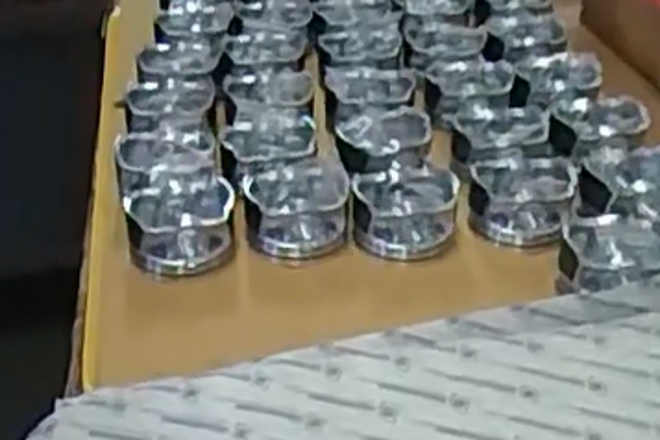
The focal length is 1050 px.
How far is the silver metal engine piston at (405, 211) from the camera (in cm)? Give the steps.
Edge pixels: (352, 211), (456, 211)
Actual span ≈ 8.3 cm
Apparent span = 456 - 352 = 104 px
Depth = focal length × actual span / apparent span = 1050 × 8.3 / 104 = 83.8 cm
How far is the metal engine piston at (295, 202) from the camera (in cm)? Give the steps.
Edge pixels: (241, 193), (349, 193)
Actual span ≈ 8.7 cm
Apparent span = 349 - 241 = 108 px
Depth = focal length × actual span / apparent span = 1050 × 8.7 / 108 = 84.6 cm
